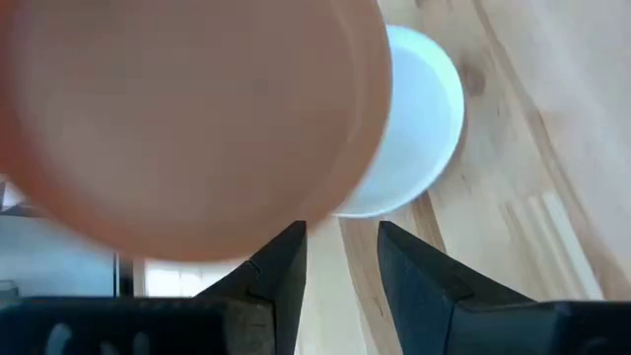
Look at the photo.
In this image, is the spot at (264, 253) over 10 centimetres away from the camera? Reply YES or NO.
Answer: NO
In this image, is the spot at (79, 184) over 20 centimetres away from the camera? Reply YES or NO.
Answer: NO
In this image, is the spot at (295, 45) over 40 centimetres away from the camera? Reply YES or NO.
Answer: NO
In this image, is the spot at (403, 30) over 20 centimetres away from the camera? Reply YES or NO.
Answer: YES
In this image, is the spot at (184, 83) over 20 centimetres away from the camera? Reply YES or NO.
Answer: NO
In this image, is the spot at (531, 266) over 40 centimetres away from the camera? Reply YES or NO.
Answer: NO
